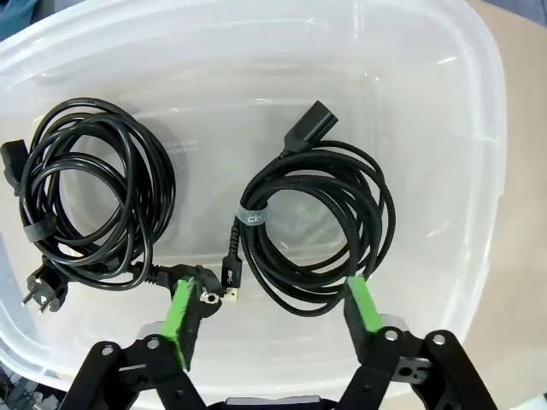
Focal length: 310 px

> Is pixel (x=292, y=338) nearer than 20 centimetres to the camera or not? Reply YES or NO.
NO
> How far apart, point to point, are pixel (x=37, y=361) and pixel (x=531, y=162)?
46.0 centimetres
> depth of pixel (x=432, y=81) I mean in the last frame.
13.0 centimetres
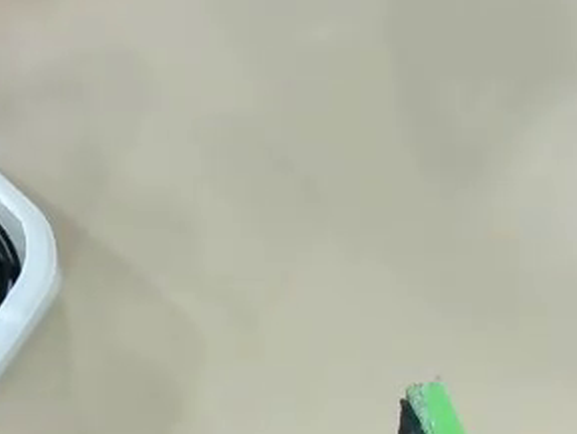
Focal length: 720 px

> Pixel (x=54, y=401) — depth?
44.0 centimetres
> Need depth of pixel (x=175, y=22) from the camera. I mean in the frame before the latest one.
11.3 centimetres
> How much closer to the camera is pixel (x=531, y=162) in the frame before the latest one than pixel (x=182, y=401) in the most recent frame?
22.1 centimetres
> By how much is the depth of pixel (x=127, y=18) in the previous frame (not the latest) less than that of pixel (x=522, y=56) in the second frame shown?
40.2 centimetres
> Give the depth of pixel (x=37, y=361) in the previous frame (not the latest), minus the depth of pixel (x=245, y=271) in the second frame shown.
-29.9 centimetres
